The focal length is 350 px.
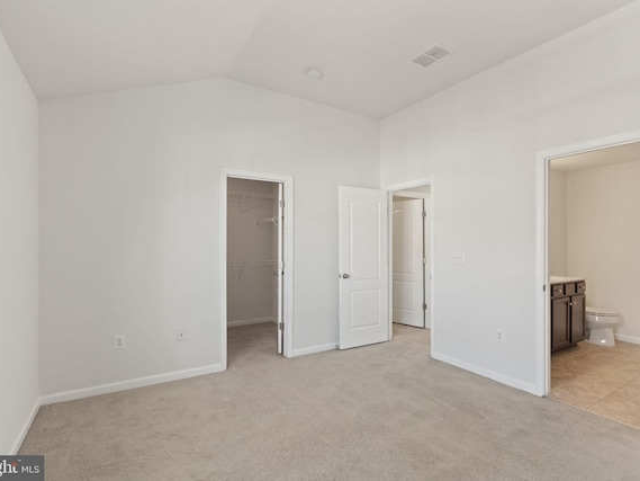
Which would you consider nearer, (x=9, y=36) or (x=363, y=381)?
(x=9, y=36)

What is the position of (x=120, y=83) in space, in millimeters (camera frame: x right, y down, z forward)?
(-1756, -1379, 3148)

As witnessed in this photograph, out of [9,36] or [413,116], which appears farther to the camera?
[413,116]

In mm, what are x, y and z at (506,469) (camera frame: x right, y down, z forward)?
(1087, 1328, 2033)

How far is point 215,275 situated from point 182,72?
6.48ft

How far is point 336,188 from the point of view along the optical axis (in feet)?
14.8

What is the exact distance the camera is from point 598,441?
90.9 inches

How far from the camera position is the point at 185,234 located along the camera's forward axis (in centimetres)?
354

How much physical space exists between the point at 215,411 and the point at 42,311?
5.47ft

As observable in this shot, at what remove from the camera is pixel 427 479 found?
6.42 ft

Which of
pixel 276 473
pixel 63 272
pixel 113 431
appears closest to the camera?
pixel 276 473

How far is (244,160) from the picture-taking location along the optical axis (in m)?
3.89

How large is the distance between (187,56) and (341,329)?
3308 millimetres

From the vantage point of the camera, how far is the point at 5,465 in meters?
1.88

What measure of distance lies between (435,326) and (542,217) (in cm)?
168

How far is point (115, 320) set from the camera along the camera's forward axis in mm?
3235

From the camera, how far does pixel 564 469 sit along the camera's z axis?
2.02m

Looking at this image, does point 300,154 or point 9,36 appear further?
point 300,154

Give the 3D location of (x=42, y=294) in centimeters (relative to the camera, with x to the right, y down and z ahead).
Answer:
(-230, 45, 296)

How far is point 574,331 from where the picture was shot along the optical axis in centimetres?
433

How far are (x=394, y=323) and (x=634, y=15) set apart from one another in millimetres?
4650

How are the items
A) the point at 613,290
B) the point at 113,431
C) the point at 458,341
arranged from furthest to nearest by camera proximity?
the point at 613,290
the point at 458,341
the point at 113,431

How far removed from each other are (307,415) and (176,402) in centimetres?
113
